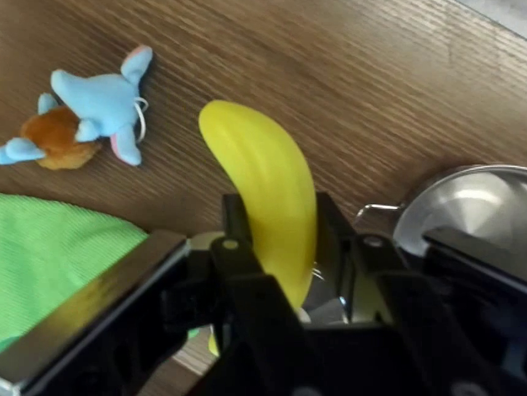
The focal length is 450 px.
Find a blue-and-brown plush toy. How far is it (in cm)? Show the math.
Position in the image: (100, 96)
Edges: (59, 96), (137, 105)
Apparent span = sqrt((137 - 59)^2 + (105 - 96)^2) = 79 px
Real span ≈ 4.6 cm
Depth = focal length * real span / apparent span = 450 * 4.6 / 79 = 26.2 cm
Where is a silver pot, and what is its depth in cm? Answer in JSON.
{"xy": [504, 203], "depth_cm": 26.3}
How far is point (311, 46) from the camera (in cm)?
26.8
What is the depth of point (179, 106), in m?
0.292
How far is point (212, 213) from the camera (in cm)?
30.4
